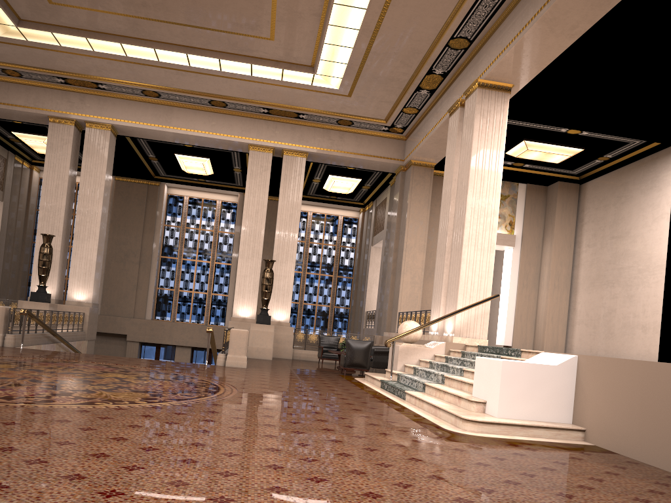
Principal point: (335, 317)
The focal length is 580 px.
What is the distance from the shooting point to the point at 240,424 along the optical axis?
5396mm

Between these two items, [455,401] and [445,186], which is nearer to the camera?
[455,401]

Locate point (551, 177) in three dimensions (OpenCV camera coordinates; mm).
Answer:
(6724, -4380, 17978)

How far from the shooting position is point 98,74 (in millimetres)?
15755

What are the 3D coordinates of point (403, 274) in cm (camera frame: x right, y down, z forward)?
(206, -130, 1739)

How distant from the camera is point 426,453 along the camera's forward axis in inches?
193

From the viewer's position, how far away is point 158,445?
420 cm

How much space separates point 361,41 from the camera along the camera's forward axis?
12.6 m

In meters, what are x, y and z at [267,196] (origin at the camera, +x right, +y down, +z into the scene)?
(-2.08, -3.70, 17.57)

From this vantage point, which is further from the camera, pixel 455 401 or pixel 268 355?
pixel 268 355

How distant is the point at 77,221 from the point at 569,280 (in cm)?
1502

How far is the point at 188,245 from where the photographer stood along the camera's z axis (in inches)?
962

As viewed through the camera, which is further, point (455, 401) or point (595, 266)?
point (595, 266)

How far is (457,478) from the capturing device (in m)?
4.10

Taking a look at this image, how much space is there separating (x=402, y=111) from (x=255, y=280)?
21.1 ft

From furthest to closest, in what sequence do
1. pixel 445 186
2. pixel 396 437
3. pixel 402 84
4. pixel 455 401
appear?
pixel 402 84, pixel 445 186, pixel 455 401, pixel 396 437

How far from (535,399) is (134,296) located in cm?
1984

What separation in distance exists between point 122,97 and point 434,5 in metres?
10.0

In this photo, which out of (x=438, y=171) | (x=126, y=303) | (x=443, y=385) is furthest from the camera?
(x=126, y=303)

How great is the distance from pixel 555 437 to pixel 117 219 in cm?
2107

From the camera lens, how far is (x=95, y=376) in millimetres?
8169

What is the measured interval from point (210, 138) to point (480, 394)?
1316 cm

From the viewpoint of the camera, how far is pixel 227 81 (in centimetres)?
1539
